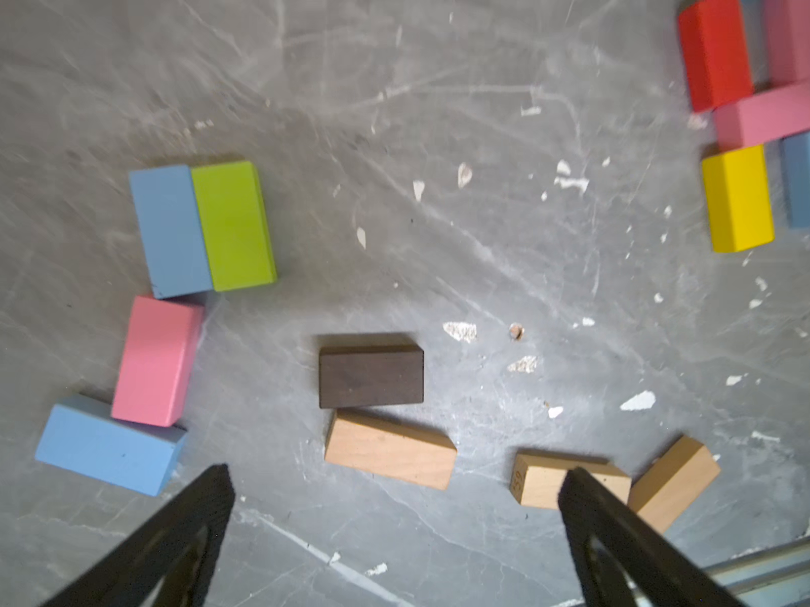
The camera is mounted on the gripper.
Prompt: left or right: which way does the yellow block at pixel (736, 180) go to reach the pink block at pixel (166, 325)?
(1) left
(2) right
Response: (1)

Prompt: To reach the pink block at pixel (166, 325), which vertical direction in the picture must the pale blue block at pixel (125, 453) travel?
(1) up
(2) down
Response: (1)

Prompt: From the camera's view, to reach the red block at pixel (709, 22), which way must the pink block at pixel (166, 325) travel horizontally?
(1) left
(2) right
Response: (2)

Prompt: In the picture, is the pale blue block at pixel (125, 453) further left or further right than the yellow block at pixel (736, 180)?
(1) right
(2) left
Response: (2)

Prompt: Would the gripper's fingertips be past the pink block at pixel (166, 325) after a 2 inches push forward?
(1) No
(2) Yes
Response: (1)

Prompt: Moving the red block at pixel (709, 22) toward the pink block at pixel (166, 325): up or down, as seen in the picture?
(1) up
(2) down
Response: (2)

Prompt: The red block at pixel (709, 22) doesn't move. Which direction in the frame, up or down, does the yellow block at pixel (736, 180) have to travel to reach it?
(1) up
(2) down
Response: (1)

